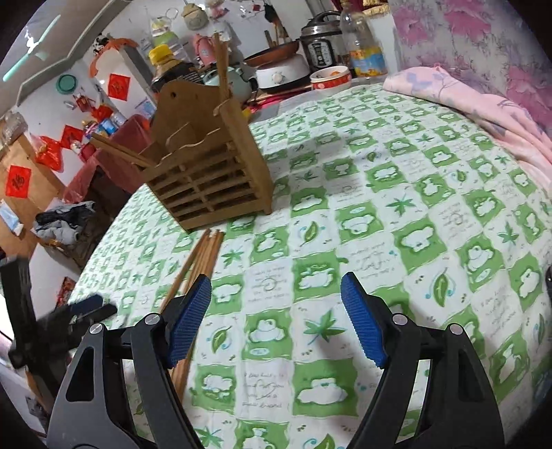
Range to pixel 227,269? Answer in cm. Use a full sentence.
Seen from the camera, pixel 227,269 lies at a depth of 22.0 centimetres.
Which has more distance from the camera: pixel 437,132 or pixel 401,351? Use a full sentence.
Between pixel 401,351 and pixel 437,132, the greater distance from the camera belongs to pixel 437,132.
How far does the camera sit from pixel 145,90? Answer in cm. Use a full sentence.
Along the camera's viewing axis, pixel 145,90 is 170.5 centimetres out.
